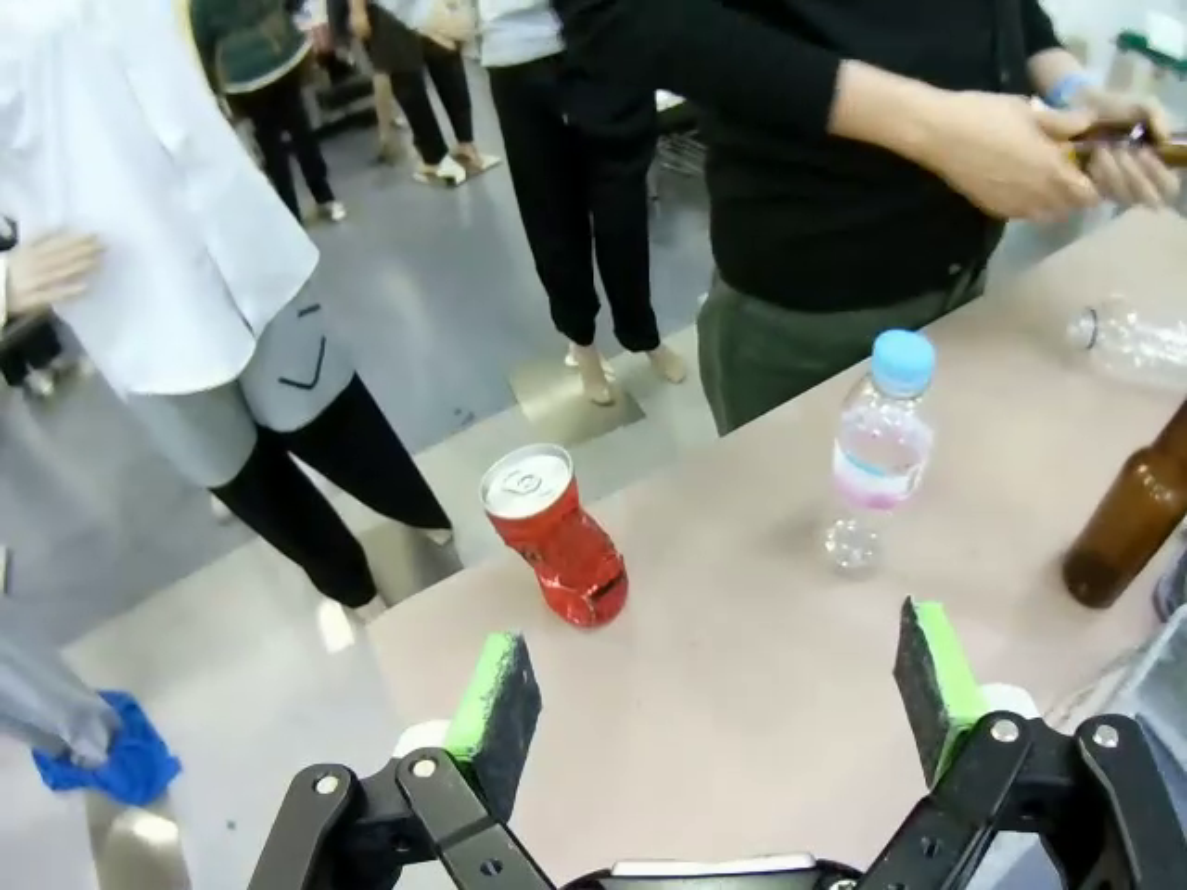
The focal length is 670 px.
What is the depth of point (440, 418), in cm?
187.5
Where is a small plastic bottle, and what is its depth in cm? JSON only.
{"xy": [883, 434], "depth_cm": 32.6}
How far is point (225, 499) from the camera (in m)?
1.041
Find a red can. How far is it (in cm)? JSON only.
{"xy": [529, 490], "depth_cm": 33.6}
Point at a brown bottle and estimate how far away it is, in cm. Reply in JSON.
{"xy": [1143, 508], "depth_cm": 29.7}
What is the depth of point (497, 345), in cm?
205.9
